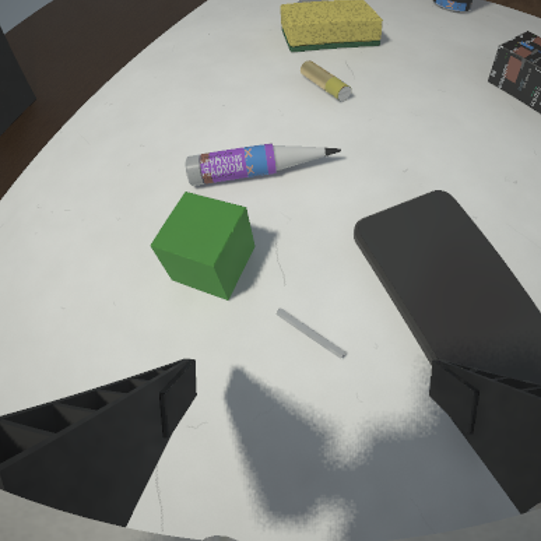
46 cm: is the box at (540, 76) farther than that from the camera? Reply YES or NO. NO
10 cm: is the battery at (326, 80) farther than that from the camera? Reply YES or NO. YES
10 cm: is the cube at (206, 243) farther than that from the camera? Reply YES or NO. YES
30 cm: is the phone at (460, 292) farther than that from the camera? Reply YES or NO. NO
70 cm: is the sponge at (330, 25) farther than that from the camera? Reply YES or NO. NO
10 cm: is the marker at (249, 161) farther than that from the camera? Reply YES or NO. YES
